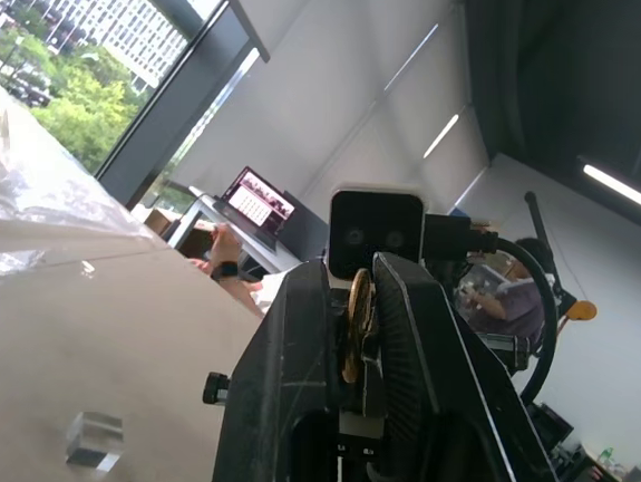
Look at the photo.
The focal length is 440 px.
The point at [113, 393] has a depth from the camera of 30.8 cm.
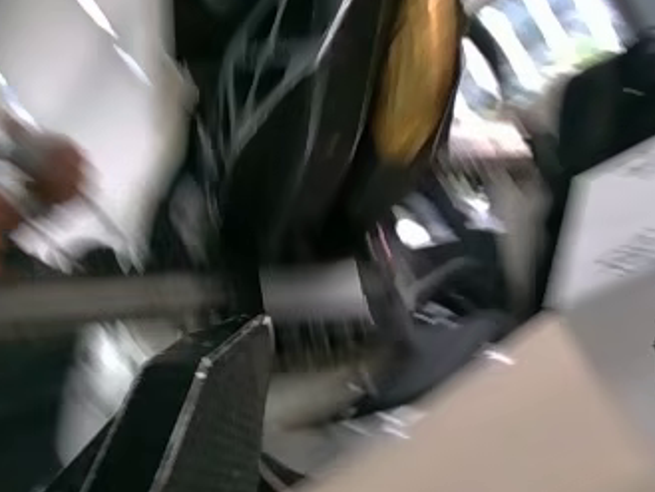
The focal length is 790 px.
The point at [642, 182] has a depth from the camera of 25.9 cm.
